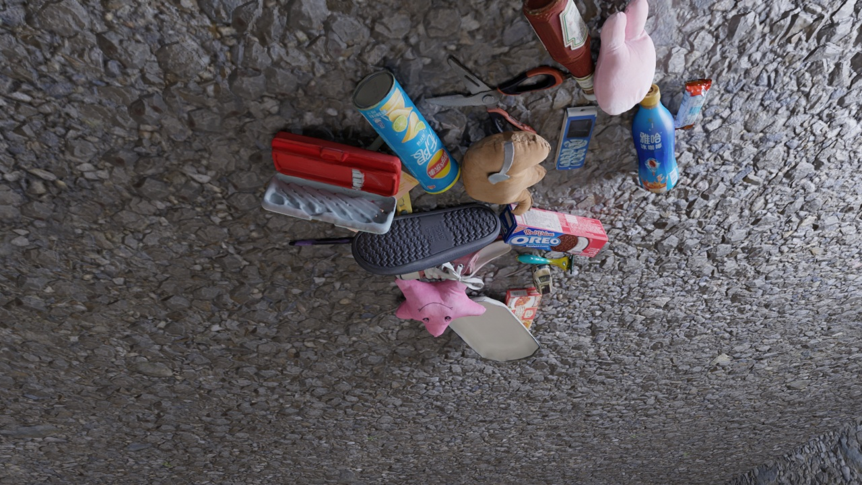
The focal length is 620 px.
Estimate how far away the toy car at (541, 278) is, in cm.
132.1
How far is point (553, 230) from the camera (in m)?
1.141
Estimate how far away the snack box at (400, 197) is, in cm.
102.5
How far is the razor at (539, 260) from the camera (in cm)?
127.3
